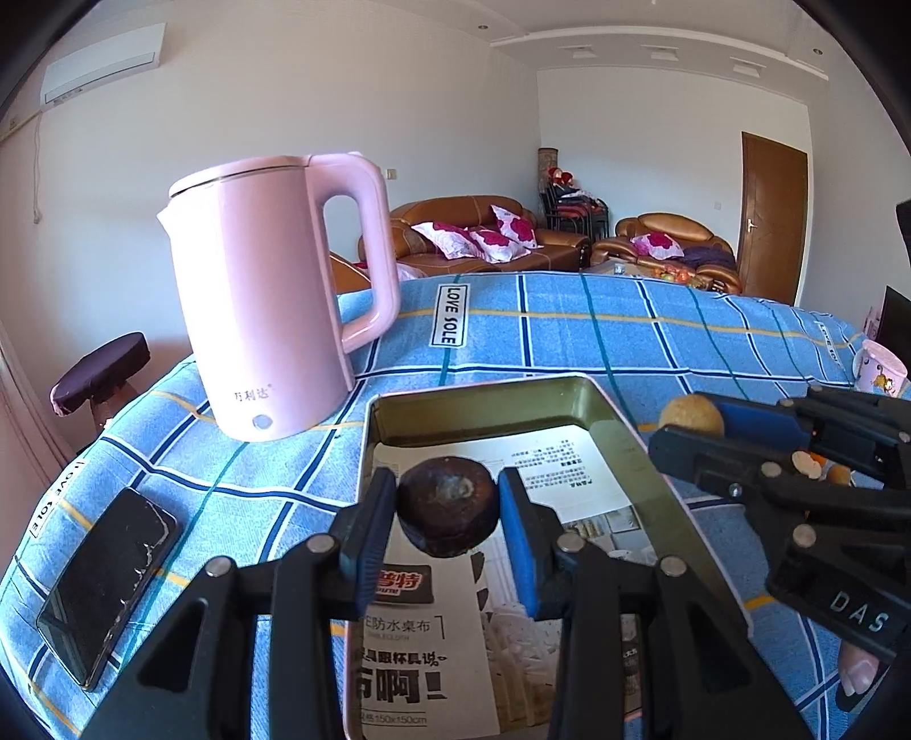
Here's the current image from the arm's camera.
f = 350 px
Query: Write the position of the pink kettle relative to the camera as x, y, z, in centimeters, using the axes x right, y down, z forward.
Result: -13.5, -10.9, 18.7
